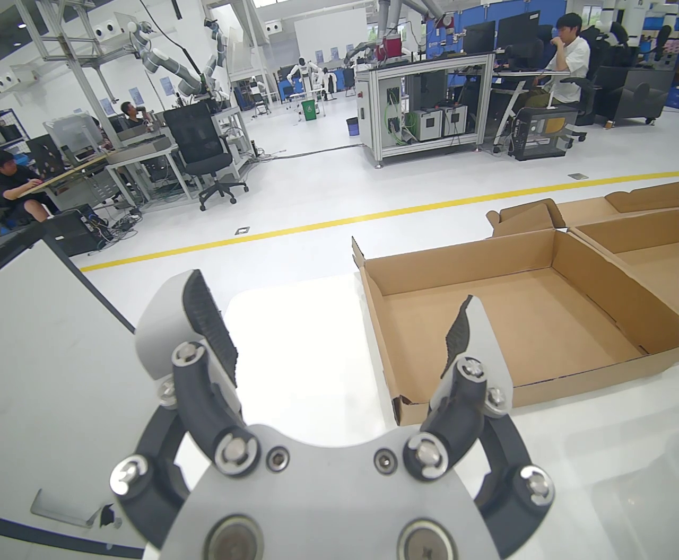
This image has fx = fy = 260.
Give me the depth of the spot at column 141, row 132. 342.5 cm
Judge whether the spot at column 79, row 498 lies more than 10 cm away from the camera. yes
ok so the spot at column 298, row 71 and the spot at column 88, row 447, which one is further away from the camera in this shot the spot at column 298, row 71
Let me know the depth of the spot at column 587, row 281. 33.9 cm
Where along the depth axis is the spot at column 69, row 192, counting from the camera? 268.3 cm
